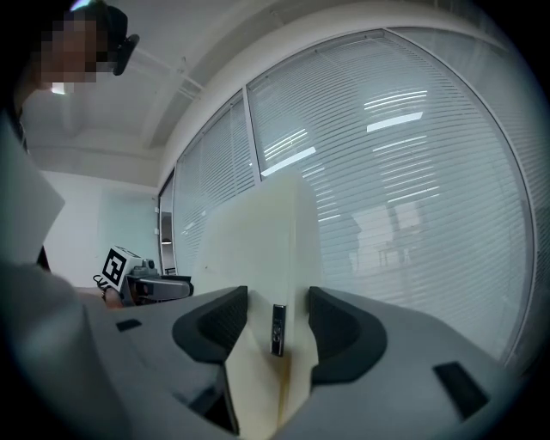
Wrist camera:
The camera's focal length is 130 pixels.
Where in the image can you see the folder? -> column 257, row 250
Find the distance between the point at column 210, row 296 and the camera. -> around 2.9 in
